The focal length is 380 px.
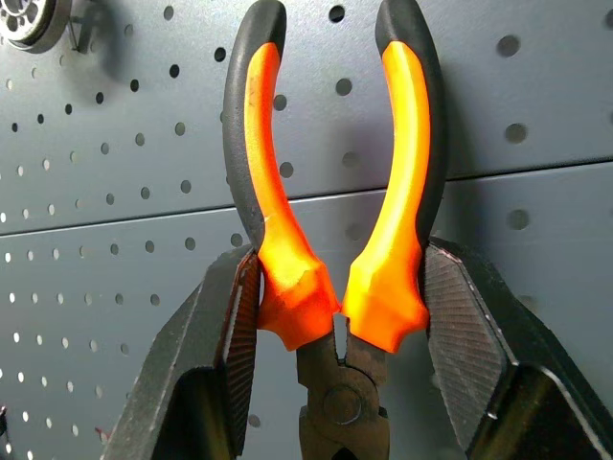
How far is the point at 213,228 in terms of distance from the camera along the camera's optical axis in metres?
0.15

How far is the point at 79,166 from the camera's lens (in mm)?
188

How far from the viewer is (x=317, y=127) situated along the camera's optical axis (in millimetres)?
135

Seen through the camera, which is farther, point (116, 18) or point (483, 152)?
point (116, 18)

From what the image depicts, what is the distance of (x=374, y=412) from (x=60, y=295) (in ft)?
0.63

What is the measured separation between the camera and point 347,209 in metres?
0.13

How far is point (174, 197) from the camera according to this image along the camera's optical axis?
16.2 centimetres

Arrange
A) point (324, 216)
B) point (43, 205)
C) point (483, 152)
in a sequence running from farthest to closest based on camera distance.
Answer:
1. point (43, 205)
2. point (324, 216)
3. point (483, 152)

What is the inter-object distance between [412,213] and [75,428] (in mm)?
226

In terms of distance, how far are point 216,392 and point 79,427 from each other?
19.7 centimetres

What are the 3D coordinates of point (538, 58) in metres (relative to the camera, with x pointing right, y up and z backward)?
(0.067, 0.048, -0.105)

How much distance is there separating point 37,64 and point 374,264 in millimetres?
212

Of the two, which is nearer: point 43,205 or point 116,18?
point 116,18

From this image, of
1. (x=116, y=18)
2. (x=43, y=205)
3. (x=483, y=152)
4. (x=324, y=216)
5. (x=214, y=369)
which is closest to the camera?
(x=214, y=369)

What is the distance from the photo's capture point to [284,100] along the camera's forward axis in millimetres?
140

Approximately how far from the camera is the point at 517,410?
0.198 feet

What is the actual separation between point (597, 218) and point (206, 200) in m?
0.13

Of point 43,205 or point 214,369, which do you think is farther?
point 43,205

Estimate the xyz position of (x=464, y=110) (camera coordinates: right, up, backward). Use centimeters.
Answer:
(4.9, 3.5, -11.3)

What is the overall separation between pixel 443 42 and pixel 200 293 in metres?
0.10

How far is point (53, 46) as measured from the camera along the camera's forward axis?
0.560ft

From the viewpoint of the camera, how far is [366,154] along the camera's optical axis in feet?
0.42

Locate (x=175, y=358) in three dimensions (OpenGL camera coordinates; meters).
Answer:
(-0.021, -0.022, -0.062)
